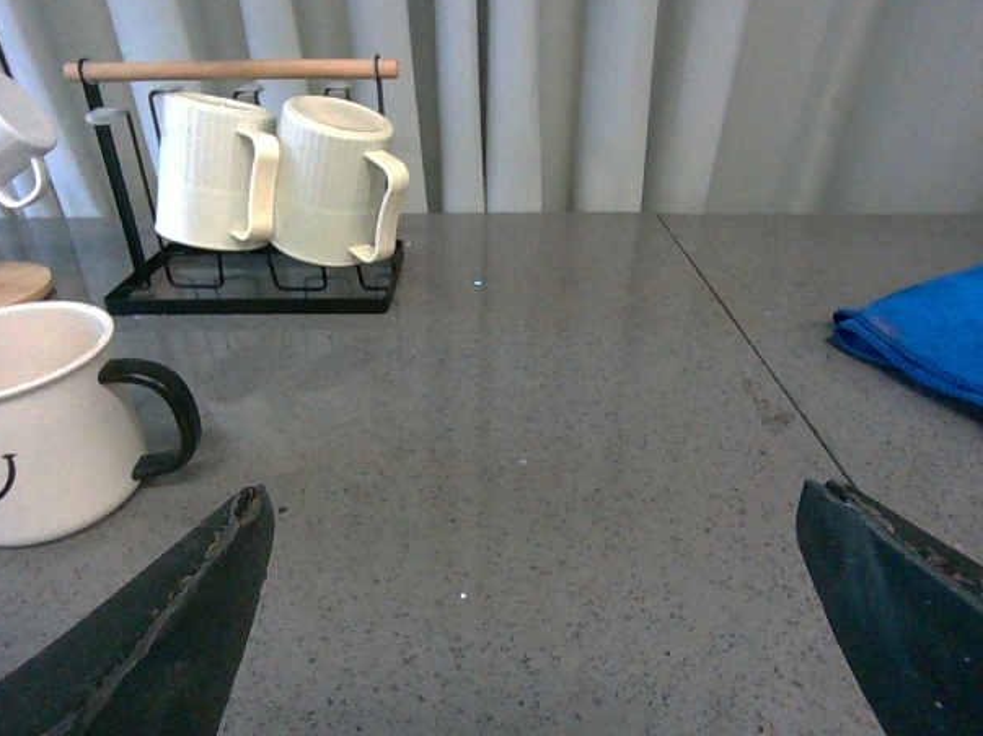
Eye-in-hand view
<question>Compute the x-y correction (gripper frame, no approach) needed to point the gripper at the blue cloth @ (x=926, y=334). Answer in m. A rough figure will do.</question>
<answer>Shift 0.30 m right and 0.13 m down.</answer>
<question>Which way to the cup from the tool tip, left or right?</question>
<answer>The answer is left.</answer>
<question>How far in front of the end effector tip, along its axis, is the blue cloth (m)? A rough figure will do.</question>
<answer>I'd say 0.30 m.</answer>
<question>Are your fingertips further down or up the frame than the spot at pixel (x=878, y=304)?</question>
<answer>The fingertips are further down in the frame.</answer>
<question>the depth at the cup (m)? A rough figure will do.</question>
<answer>0.27 m.</answer>
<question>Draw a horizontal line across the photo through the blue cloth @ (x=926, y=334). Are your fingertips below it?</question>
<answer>Yes.</answer>
